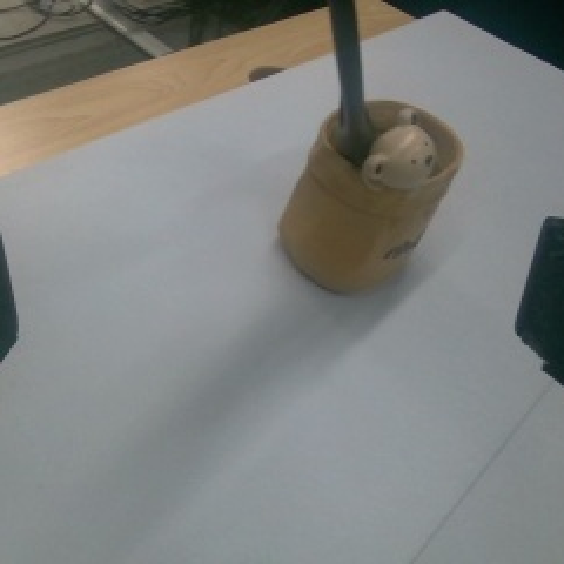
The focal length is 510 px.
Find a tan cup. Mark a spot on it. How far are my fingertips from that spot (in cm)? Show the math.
Where the fingertips would meet: pixel (255, 260), depth ≈ 10.8 cm
Tan cup: pixel (351, 226), depth ≈ 25.3 cm
Forward = object depth − fingertip depth = 25.3 − 10.8 = 14.5 cm
Right of the fingertips ≈ 5.4 cm
Down from the fingertips ≈ -2.3 cm
Total distance = √(forward² + right² + down²) = √(14.5² + 5.4² + (-2.3)²) = 15.6 cm
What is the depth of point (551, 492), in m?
0.232
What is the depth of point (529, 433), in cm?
24.9
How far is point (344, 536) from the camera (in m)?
0.208
